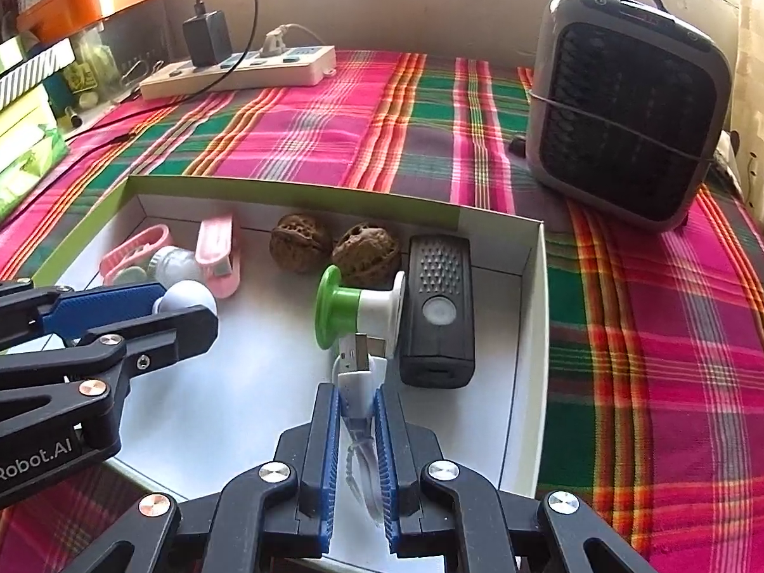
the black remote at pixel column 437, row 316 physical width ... 3 centimeters
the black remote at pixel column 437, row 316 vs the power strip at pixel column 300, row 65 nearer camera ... the black remote
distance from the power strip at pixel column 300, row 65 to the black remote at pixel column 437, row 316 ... 32 centimeters
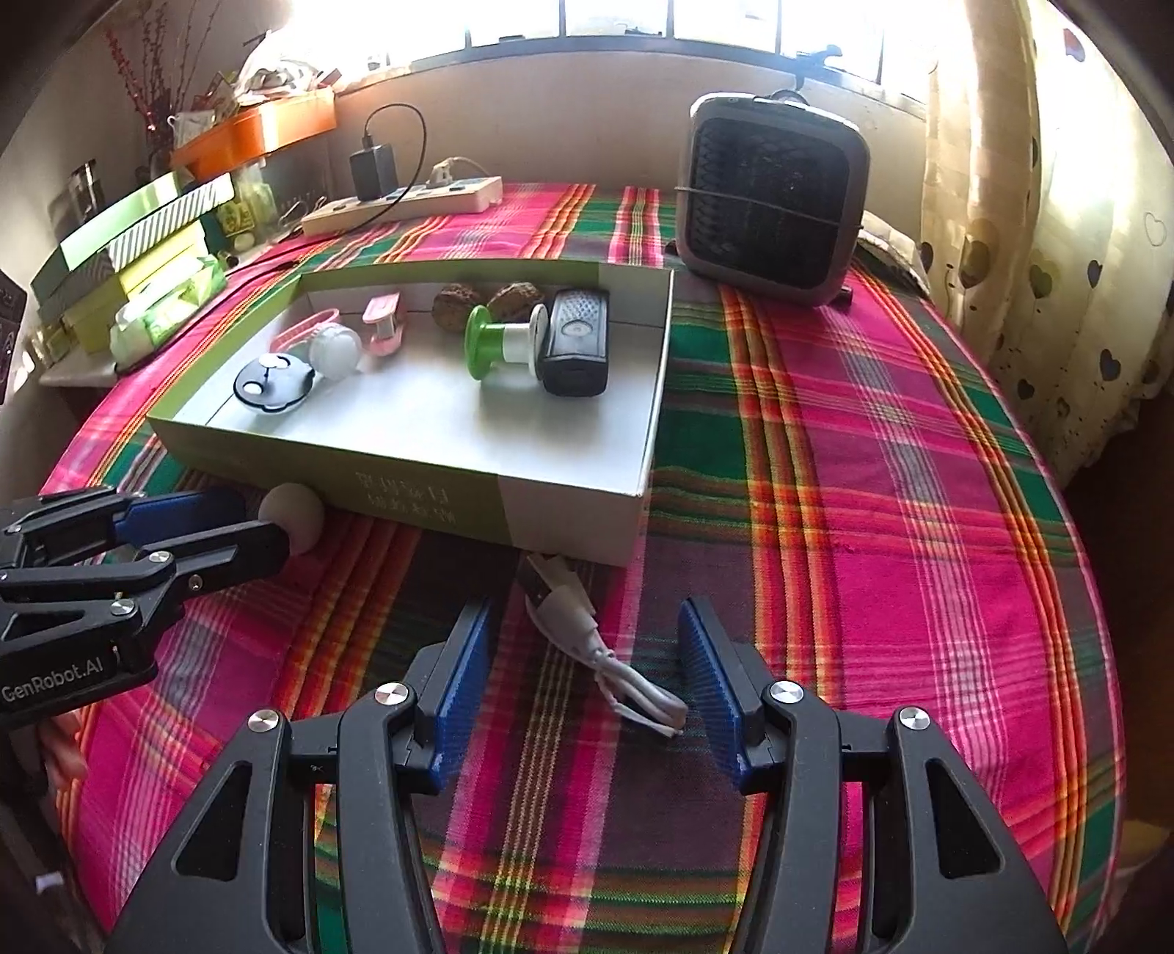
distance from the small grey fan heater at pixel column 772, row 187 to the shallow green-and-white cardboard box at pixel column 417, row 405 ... 22 centimeters
